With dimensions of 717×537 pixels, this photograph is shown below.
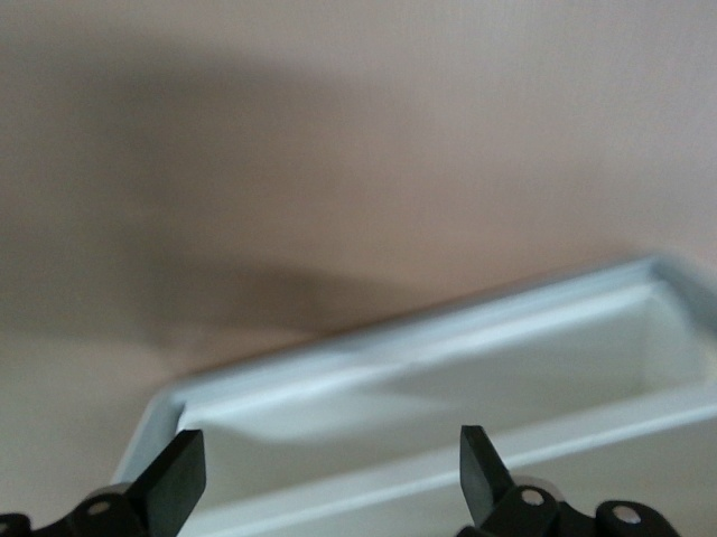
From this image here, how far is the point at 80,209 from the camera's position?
0.19 m

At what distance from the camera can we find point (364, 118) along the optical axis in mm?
181

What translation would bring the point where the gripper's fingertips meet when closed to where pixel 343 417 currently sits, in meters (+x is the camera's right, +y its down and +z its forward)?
(0.000, 0.014, 0.065)

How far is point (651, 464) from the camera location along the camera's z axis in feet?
0.55

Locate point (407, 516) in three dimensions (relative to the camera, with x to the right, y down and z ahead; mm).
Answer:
(18, 97, 172)

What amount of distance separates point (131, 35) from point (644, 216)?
0.784ft

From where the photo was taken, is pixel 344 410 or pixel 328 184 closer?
pixel 328 184

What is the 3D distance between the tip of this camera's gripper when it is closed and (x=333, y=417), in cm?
6.7

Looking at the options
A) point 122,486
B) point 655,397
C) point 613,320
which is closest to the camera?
point 122,486

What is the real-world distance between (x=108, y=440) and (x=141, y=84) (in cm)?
21.8

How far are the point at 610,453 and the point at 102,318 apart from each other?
23.9cm

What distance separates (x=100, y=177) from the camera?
0.19 meters

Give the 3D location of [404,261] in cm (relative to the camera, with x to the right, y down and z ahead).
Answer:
(2.1, -0.6, 21.7)

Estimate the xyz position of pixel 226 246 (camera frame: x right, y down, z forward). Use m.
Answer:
(-0.064, -0.013, 0.207)

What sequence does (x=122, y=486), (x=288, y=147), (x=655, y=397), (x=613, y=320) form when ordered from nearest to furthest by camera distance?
(x=122, y=486) < (x=655, y=397) < (x=288, y=147) < (x=613, y=320)

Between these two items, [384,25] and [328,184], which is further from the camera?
[328,184]

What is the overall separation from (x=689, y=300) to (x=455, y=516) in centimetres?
14.3

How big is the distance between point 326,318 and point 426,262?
6.1 centimetres

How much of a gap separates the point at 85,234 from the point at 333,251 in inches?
4.52

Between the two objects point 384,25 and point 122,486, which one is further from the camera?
point 384,25

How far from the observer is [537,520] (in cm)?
9.5

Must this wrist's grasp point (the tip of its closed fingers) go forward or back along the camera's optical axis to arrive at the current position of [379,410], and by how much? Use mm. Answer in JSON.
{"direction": "forward", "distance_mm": 65}

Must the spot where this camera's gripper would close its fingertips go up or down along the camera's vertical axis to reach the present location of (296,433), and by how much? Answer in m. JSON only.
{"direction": "down", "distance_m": 0.023}

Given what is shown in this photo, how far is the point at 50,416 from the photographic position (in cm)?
25.7

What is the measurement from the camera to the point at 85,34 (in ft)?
0.52

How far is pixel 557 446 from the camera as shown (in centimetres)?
14.8

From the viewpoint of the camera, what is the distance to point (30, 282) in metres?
0.21
